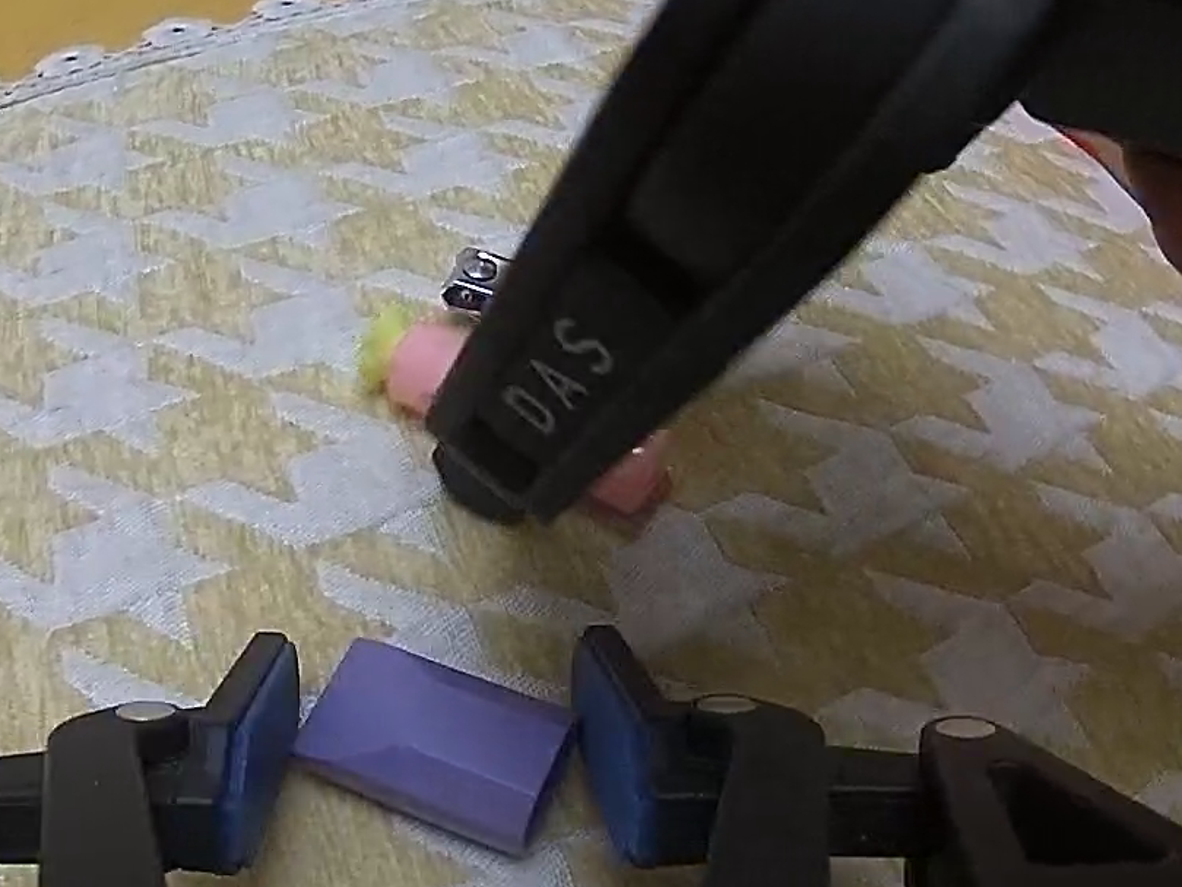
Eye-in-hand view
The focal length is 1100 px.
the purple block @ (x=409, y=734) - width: 22 mm
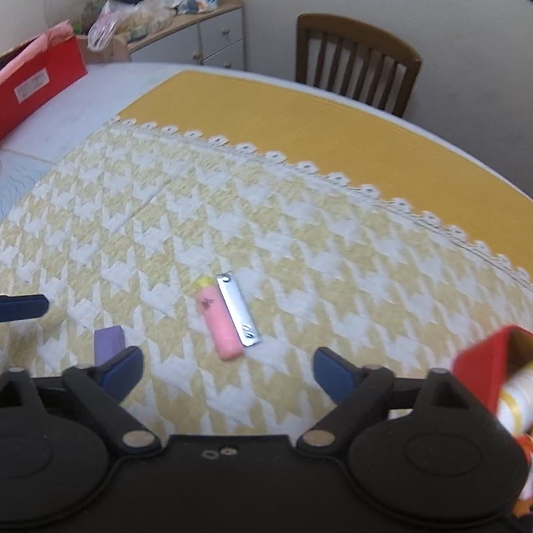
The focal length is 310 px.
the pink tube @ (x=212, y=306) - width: 17 mm
